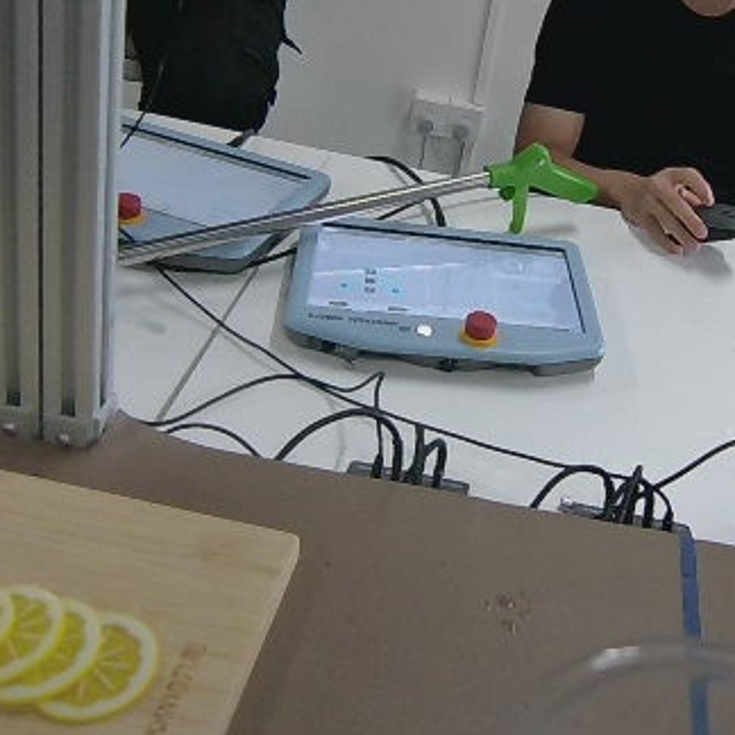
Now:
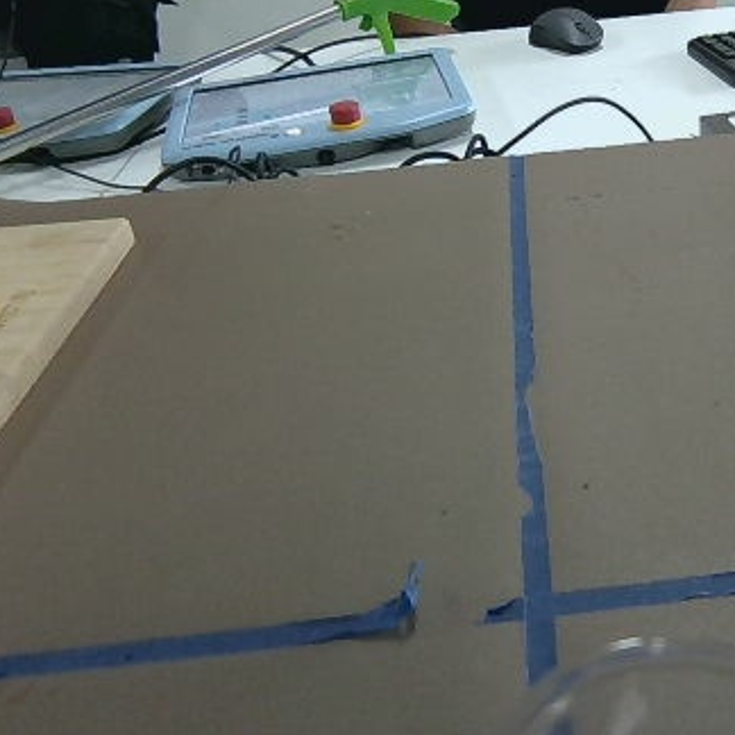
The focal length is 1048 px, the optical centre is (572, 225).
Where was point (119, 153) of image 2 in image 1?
[233, 275]
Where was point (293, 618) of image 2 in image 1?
out of view
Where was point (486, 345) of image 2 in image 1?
out of view
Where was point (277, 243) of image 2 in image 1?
[446, 615]
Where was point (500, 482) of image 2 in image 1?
out of view
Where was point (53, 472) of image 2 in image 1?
out of view
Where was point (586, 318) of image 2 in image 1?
out of view
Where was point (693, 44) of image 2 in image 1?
out of view
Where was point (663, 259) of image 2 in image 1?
out of view
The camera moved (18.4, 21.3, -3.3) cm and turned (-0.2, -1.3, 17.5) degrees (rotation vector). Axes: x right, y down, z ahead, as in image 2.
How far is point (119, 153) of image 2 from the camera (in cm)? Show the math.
Match in image 1: (233, 275)
Lens distortion: small
Corrected for the turn = (233, 275) rotated by (0.2, 1.3, -17.5) degrees = (289, 366)
Shift in y = 366 - 153 = 213 px
Pixels from centre = 366 - 225 = 141 px
Depth = (focal length * move down - pixels from centre * move ahead) / shift = (1048 * 21.3 - 141 * (-3.3)) / 213 = (22322.4 - (-465.3)) / 213 = 22787.7 / 213 = 107.0 cm
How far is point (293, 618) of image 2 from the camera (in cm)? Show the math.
Match in image 1: out of view, so can't triangulate
Depth: about 35.7 cm
